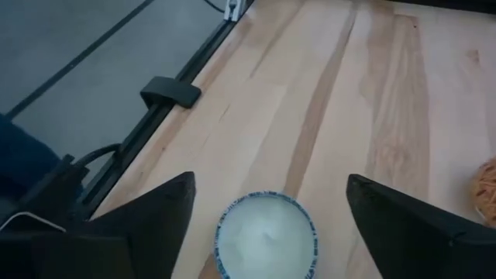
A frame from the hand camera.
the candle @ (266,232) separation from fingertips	0.086 m
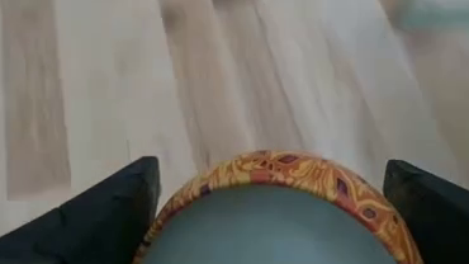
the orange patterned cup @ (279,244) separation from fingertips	0.032 m
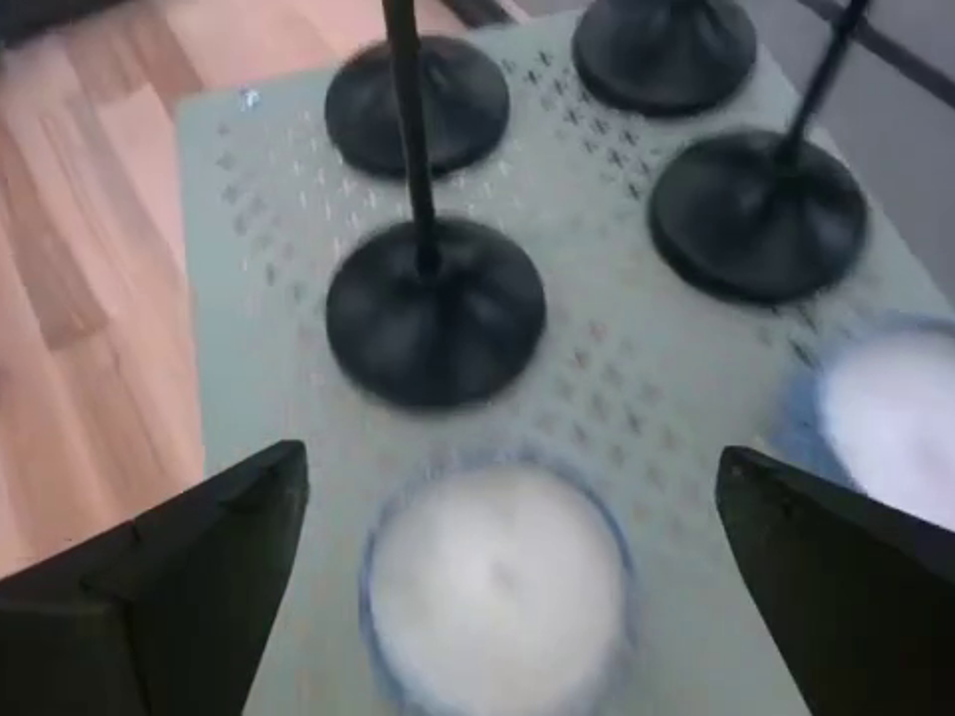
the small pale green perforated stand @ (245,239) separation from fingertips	0.154 m
